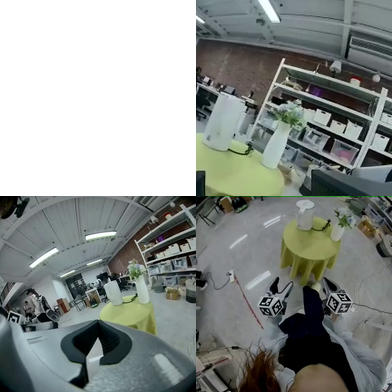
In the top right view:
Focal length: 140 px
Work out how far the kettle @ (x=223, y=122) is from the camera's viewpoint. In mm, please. The camera is separated from the kettle @ (x=223, y=122) by 501 millimeters.
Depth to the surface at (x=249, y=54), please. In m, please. From the lens, the surface at (x=249, y=54) is about 3.868 meters away.
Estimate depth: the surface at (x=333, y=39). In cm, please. The surface at (x=333, y=39) appears at a camera distance of 302.4 centimeters.
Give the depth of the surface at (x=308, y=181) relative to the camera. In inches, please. Seen from the camera, the surface at (x=308, y=181) lies at a depth of 67.2 inches.
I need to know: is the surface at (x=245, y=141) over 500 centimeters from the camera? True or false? False.
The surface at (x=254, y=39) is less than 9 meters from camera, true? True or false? True.
